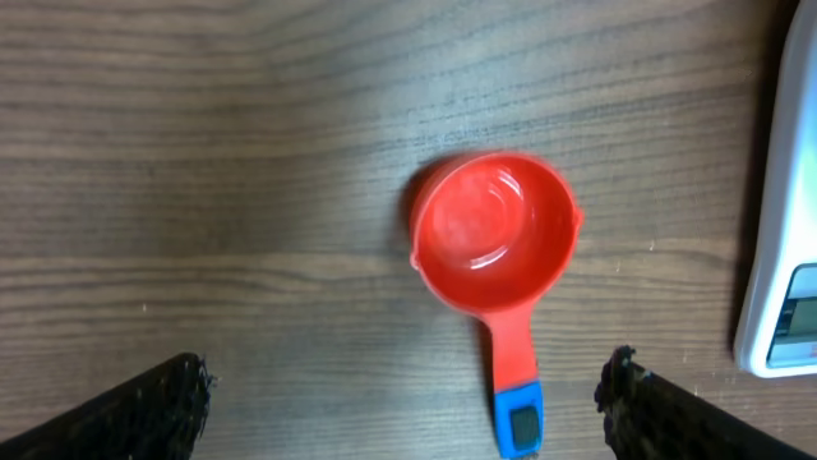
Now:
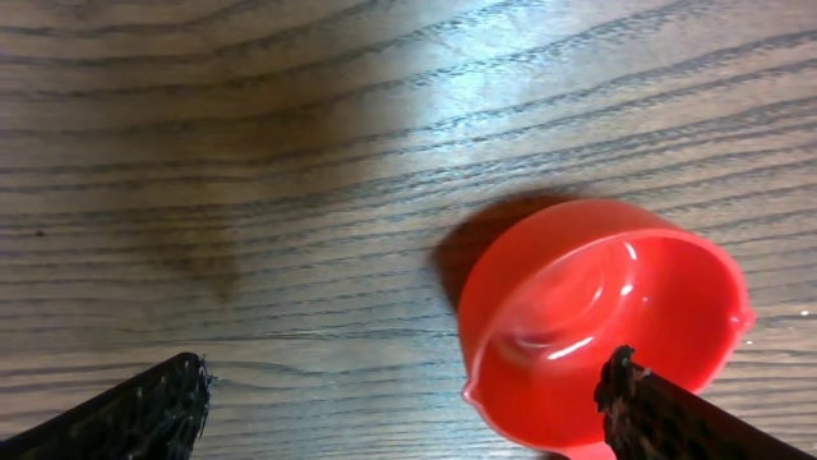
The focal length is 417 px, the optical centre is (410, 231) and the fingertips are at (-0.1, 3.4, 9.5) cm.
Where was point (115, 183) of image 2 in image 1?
[200, 142]
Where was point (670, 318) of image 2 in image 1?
[546, 231]
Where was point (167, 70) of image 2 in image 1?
[241, 76]
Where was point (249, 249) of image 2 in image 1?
[278, 188]
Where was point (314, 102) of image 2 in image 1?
[325, 97]
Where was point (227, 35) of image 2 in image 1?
[278, 57]
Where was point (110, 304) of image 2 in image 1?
[186, 224]
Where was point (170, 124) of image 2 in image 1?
[238, 107]
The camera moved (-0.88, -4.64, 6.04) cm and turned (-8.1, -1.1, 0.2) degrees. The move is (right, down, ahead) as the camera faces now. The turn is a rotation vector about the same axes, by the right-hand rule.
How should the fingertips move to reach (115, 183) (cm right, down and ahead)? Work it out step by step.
In image 1: (200, 142)
Lens distortion: small
Without the rotation = (200, 142) rotated by (8.1, 1.1, -0.2) degrees = (201, 80)
Shift in y = 80 - 183 = -103 px
Pixels from centre = 80 - 231 = -151 px
Depth = (focal length * move down - pixels from centre * move ahead) / shift = (417 * (-4.64) - (-151) * 6.04) / (-103) = (-1934.88 - (-912.04)) / (-103) = -1022.84 / (-103) = 9.9 cm
Right of the camera = (x - centre x) * depth / focal length = (115 - 410) * 9.9 / 417 = -7.0 cm
Down from the camera = (y - centre y) * depth / focal length = (183 - 231) * 9.9 / 417 = -1.1 cm
Offset = (right, down, depth) - fingertips = (-7.0, -1.1, 9.9) - (-0.1, 3.4, 9.5) = (-6.9, -4.5, 0.4) cm
If I closed now, would that point be between the fingertips? no
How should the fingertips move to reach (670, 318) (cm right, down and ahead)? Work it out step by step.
In image 1: (546, 231)
Lens distortion: small
Without the rotation = (546, 231) rotated by (8.1, 1.1, -0.2) degrees = (556, 171)
Shift in y = 171 - 318 = -147 px
Pixels from centre = 171 - 231 = -60 px
Depth = (focal length * move down - pixels from centre * move ahead) / shift = (417 * (-4.64) - (-60) * 6.04) / (-147) = (-1934.88 - (-362.4)) / (-147) = -1572.48 / (-147) = 10.7 cm
Right of the camera = (x - centre x) * depth / focal length = (670 - 410) * 10.7 / 417 = 6.7 cm
Down from the camera = (y - centre y) * depth / focal length = (318 - 231) * 10.7 / 417 = 2.2 cm
Offset = (right, down, depth) - fingertips = (6.7, 2.2, 10.7) - (-0.1, 3.4, 9.5) = (6.8, -1.2, 1.2) cm
If I closed now, would that point be between the fingertips? no
